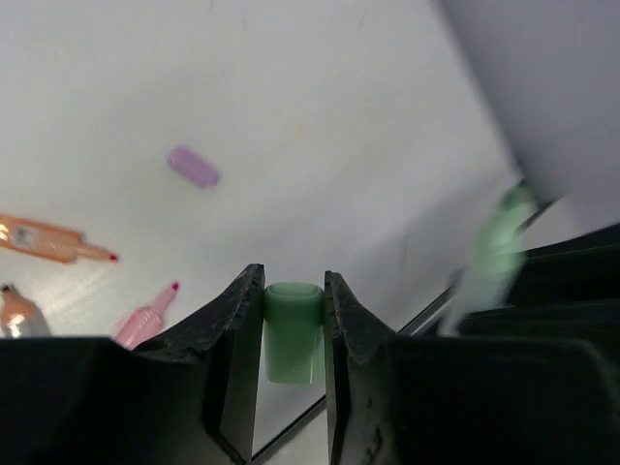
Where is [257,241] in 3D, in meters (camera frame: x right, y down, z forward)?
(-0.051, 0.006, 0.372)

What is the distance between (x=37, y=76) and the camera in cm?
31.4

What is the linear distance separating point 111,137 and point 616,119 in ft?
1.801

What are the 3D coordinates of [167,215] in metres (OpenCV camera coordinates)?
(-0.129, -0.018, 0.342)

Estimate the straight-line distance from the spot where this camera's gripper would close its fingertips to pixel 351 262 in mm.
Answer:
264

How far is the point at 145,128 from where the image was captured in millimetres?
342

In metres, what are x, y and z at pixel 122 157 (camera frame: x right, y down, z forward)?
(-0.165, -0.069, 0.333)

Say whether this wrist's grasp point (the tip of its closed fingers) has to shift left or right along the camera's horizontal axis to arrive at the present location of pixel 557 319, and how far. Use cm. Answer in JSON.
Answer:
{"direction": "right", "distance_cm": 9.0}

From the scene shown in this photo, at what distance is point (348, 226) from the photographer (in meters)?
0.412

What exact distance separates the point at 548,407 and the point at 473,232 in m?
0.486

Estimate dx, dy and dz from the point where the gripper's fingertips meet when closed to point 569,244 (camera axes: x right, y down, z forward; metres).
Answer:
(0.109, -0.013, 0.000)

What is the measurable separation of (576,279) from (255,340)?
13.0cm

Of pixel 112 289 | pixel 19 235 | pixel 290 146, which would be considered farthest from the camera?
pixel 290 146

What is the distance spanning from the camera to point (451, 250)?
1.520 ft

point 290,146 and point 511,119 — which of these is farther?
point 511,119

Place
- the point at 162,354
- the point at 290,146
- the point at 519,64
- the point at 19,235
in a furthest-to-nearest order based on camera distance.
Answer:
the point at 519,64, the point at 290,146, the point at 19,235, the point at 162,354

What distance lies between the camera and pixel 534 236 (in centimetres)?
51.1

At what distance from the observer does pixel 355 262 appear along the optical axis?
0.411 m

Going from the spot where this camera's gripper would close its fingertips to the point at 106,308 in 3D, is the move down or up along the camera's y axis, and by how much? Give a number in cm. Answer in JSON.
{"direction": "down", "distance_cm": 4.4}

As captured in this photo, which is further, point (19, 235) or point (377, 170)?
point (377, 170)

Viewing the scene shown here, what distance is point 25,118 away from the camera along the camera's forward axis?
12.12 inches

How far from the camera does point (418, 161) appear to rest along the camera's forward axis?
1.493 ft

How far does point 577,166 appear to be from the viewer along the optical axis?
0.506m

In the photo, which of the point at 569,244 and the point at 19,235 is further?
the point at 19,235

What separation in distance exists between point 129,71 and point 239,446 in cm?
35.0

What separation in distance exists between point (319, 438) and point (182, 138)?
0.319 m

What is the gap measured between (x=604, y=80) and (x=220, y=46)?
43.2 centimetres
